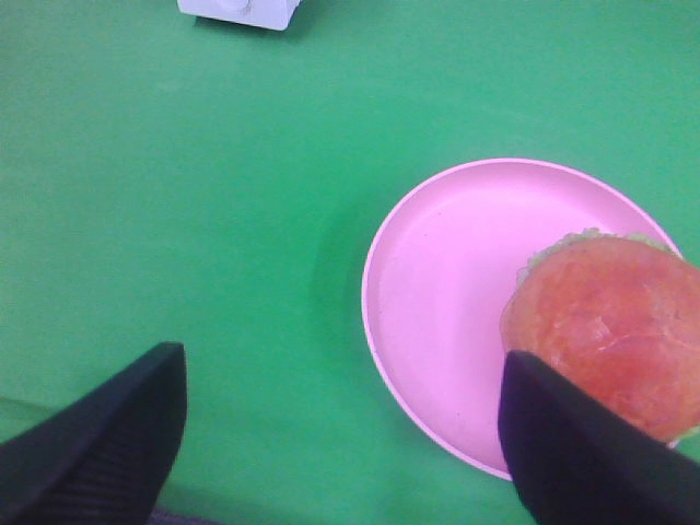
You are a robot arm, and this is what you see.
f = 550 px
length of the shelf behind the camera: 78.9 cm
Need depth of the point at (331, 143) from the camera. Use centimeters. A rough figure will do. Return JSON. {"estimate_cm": 41}
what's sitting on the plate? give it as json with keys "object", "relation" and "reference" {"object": "burger", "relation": "on", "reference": "plate"}
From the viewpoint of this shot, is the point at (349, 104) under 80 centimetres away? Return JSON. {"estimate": true}
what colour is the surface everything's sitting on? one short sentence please the surface is green.
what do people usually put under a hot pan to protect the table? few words a trivet or heat mat
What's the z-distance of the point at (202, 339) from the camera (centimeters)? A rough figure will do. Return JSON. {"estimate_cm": 34}
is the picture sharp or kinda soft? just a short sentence it looks a bit soft, without much fine detail.
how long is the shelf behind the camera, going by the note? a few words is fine 78.9 cm
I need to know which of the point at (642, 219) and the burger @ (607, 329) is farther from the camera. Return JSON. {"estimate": "point at (642, 219)"}
